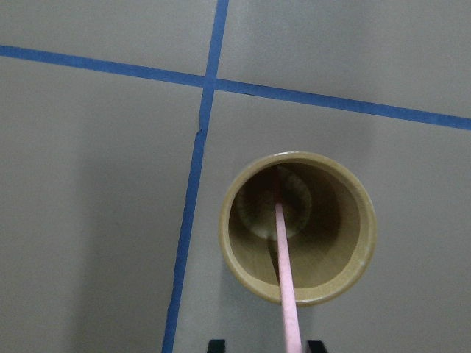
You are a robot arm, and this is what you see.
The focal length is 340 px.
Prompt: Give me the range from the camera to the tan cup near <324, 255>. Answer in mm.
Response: Roughly 220 mm from the viewpoint.

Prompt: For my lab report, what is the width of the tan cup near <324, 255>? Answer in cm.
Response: Around 8.2 cm, I'd say.

